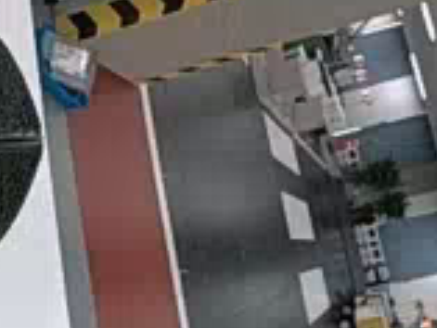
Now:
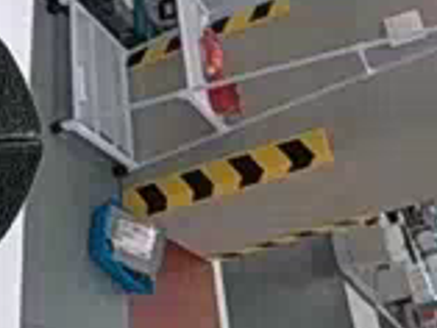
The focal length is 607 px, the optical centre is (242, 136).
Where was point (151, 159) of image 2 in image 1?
out of view
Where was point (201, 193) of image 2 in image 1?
[128, 19]
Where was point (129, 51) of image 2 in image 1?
out of view
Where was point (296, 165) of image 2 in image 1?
out of view
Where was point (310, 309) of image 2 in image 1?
[230, 134]
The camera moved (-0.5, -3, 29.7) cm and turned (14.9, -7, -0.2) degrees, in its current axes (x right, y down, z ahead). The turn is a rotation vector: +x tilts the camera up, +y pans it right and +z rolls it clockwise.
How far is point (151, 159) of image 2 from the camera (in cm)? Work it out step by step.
Same point in image 1: out of view, so can't triangulate
Depth ≈ 226.8 cm
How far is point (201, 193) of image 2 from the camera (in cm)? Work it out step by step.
Same point in image 1: (128, 19)
Lens distortion: small
With the camera's turn undone = (128, 19) rotated by (-14.9, 7, 0.2) degrees = (205, 179)
Parallax in y = 179 - 193 = -14 px
Pixels from centre = 179 - 136 = 43 px
Depth = (focal length · move down - pixels from centre · move ahead) / parallax = (607 · (-3) - 43 · 29.7) / (-14) = (-1821 - 1277.1) / (-14) = -3098.1 / (-14) = 221.3 cm
